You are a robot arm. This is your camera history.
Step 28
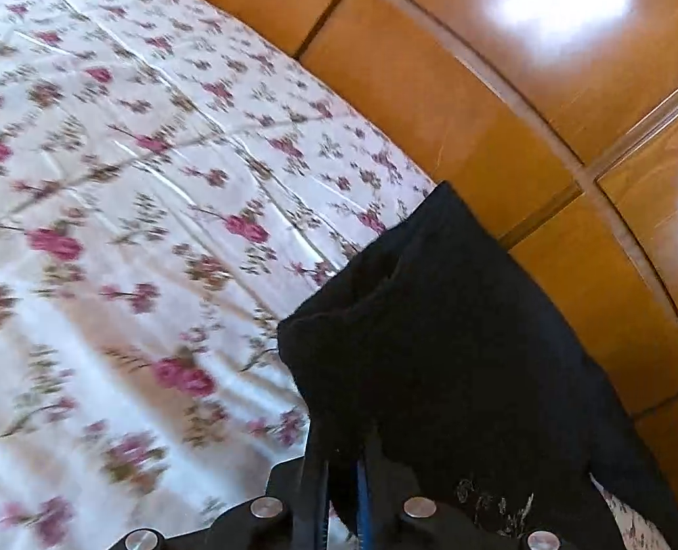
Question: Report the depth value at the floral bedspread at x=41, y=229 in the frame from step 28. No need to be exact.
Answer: 17 centimeters from the camera.

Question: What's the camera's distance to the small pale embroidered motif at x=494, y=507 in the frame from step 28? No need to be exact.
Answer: The depth is 17 centimeters.

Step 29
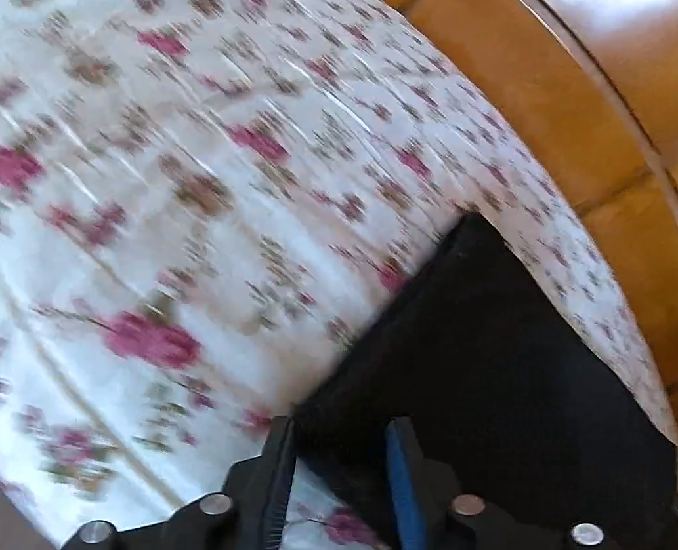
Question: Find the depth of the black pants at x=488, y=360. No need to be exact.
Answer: Around 21 centimeters.

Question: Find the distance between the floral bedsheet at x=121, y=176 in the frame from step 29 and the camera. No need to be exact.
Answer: It's about 14 centimeters away.

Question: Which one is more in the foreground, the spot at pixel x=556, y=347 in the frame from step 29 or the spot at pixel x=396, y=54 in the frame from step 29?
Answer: It looks like the spot at pixel x=556, y=347 in the frame from step 29 is nearer.

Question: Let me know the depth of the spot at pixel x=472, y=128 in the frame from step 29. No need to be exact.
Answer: Maybe 38 centimeters.

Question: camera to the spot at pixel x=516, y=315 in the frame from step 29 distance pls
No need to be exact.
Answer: 24 centimeters, roughly.

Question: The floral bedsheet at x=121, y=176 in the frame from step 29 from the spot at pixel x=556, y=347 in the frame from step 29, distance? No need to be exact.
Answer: Estimated: 28 centimeters.

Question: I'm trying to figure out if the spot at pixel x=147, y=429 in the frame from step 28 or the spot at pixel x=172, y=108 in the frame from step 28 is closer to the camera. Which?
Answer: The spot at pixel x=147, y=429 in the frame from step 28 is closer.

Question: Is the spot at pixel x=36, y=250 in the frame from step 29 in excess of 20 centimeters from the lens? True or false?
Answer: false

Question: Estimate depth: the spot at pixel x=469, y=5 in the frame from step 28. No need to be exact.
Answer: That's 40 centimeters.

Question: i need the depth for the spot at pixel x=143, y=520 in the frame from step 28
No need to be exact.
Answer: Depth: 13 centimeters.

